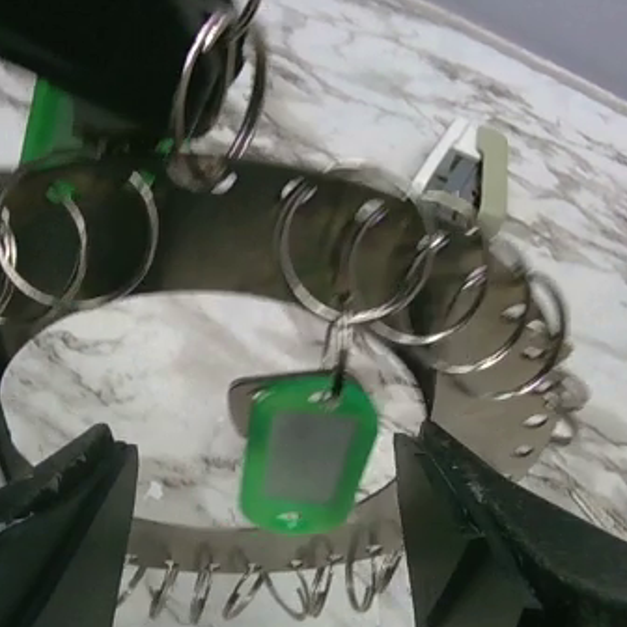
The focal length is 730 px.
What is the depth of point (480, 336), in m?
0.119
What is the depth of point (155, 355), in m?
0.320
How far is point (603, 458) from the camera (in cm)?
33.2
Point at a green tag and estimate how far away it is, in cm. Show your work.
Pixel: (297, 454)
Opposite edges: (242, 449), (369, 454)
Apparent size = √((369 − 242)² + (454 − 449)²) = 127 px
Actual size ≈ 2.2 cm
Distance from the camera = focal length × actual size ÷ apparent size = 730 × 2.2 ÷ 127 = 12.6 cm
